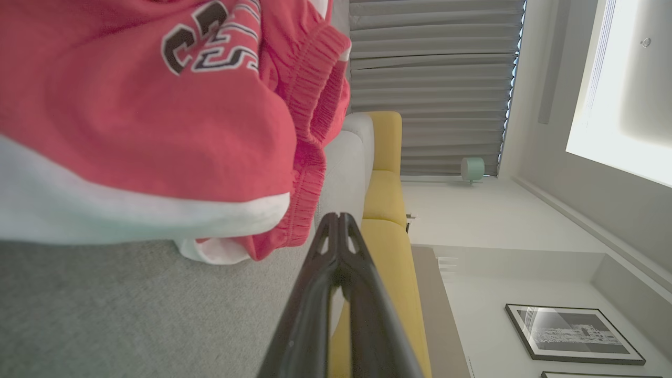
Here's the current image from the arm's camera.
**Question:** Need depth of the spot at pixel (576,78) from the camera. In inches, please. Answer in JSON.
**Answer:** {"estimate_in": 96.7}

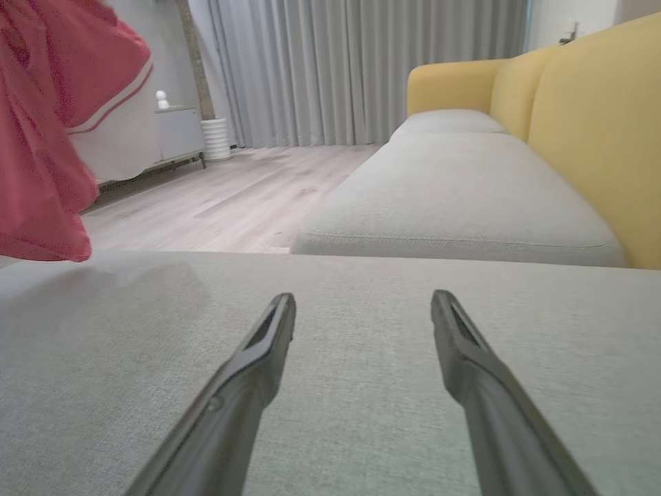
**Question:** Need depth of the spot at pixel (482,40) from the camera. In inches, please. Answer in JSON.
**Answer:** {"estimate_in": 118.2}

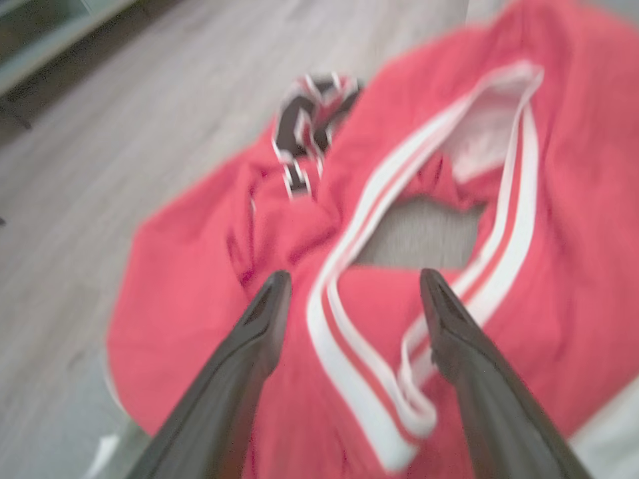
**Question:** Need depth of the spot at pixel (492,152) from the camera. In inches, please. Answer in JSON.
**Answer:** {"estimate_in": 5.8}

